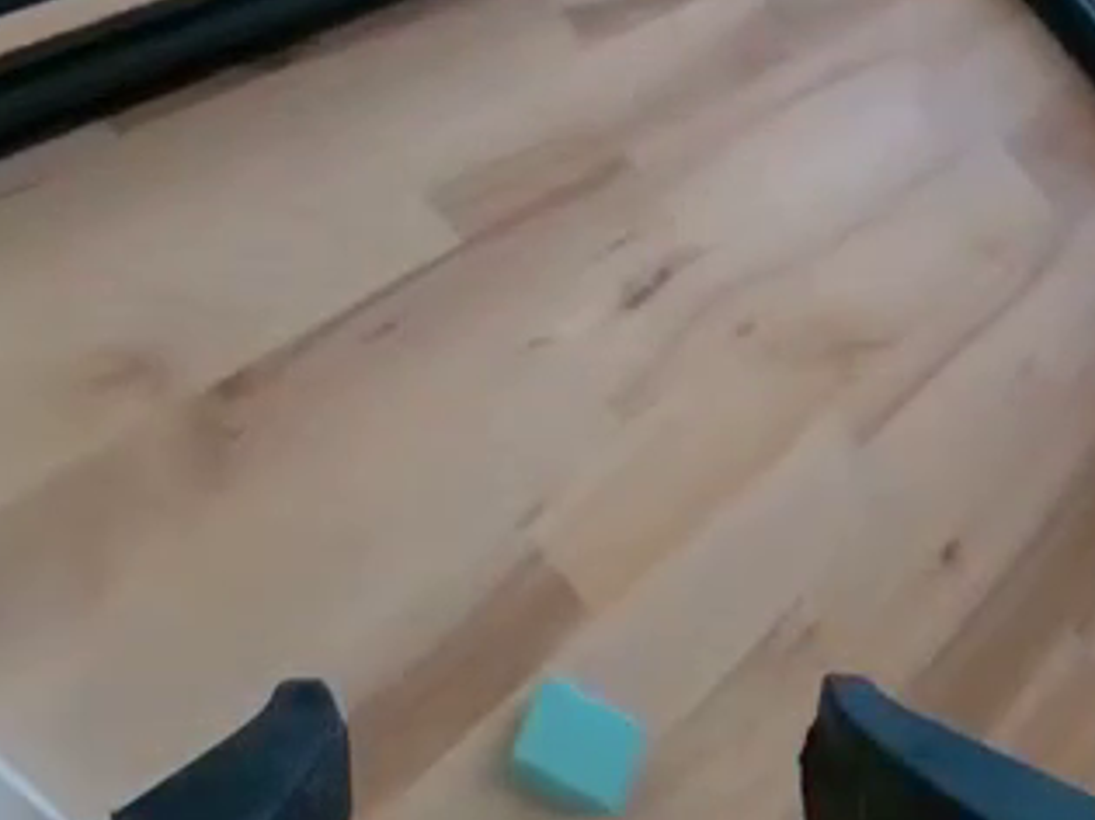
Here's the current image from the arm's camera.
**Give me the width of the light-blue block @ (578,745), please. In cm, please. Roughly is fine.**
4 centimetres

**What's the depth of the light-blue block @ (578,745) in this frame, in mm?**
334 millimetres

